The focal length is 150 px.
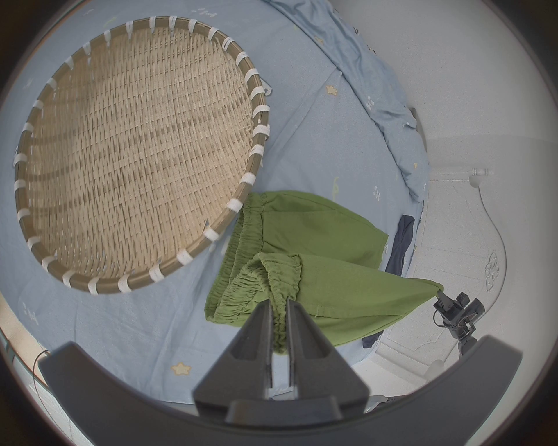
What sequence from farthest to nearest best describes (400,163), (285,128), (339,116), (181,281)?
(400,163) > (339,116) > (285,128) > (181,281)

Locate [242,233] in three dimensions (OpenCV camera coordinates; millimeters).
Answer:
(-45, 13, 183)

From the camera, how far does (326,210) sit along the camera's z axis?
266mm

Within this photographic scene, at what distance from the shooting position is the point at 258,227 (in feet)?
0.637

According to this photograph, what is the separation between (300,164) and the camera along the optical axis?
0.795ft

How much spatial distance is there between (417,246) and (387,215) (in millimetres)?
637

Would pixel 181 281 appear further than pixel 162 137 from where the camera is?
Yes

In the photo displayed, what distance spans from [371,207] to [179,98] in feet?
1.554

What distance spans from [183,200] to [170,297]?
126mm

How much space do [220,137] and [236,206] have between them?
0.339 ft

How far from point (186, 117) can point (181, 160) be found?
5.5 cm

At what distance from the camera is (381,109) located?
0.344m

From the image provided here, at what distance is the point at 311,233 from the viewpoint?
0.246 metres

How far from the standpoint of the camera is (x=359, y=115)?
332 millimetres

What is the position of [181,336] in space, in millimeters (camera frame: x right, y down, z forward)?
(-142, 166, 163)

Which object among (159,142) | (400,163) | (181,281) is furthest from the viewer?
(400,163)

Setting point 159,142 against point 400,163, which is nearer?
point 159,142

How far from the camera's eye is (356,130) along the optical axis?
32.3 cm

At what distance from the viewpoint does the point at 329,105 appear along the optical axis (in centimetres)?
26.8

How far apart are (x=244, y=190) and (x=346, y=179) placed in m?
0.273

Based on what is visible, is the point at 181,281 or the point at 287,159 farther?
the point at 287,159

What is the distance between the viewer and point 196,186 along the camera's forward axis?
154 mm

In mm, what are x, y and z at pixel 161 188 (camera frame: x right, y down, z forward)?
(-131, -39, 139)
